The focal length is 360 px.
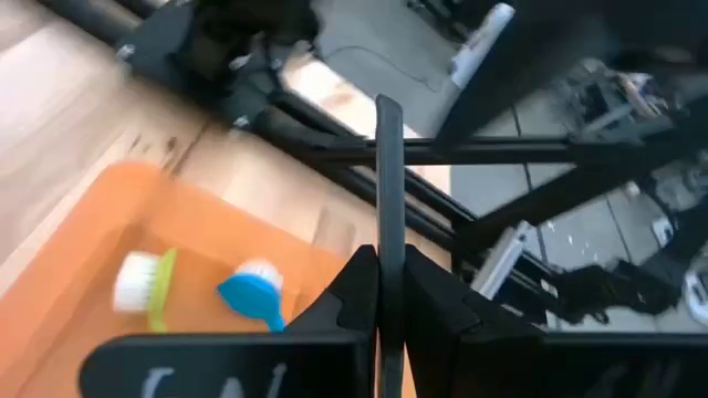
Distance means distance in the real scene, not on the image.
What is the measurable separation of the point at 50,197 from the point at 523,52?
0.29 metres

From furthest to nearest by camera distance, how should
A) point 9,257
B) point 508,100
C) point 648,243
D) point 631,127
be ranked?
point 648,243 → point 631,127 → point 9,257 → point 508,100

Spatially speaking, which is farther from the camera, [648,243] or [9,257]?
[648,243]

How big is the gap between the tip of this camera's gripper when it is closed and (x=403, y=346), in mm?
26

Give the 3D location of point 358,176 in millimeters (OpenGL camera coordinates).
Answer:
(2, 30, -405)

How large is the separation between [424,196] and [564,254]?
282.5cm

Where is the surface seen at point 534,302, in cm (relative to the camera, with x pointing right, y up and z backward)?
(27.0, -15.2, -54.1)

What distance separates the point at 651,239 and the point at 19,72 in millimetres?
5679

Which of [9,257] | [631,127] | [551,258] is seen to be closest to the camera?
[9,257]

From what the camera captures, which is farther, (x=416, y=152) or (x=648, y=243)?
(x=648, y=243)

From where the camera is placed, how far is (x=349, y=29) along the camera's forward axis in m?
2.40

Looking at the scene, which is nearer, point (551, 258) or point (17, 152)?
point (17, 152)

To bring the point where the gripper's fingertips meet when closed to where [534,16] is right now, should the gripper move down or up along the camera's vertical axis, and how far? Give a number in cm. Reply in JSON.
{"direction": "up", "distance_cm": 7.8}

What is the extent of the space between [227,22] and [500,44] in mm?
249

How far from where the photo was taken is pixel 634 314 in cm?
50.4

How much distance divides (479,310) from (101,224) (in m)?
0.27

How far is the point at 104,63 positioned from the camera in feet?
0.99

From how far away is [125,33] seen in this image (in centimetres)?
30.8

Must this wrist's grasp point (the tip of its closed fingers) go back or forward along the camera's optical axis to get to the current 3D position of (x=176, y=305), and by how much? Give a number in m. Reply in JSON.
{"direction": "forward", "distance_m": 0.143}

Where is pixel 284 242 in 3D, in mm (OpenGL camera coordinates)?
(-66, -37, -328)

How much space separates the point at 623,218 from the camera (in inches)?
159.94

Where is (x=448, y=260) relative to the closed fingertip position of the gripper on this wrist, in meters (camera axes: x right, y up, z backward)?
(0.109, -0.056, -0.357)

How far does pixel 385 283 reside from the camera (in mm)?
89

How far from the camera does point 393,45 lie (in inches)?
105.45

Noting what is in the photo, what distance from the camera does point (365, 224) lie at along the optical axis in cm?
40.1

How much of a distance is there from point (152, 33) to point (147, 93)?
0.05 m

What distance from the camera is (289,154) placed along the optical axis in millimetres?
379
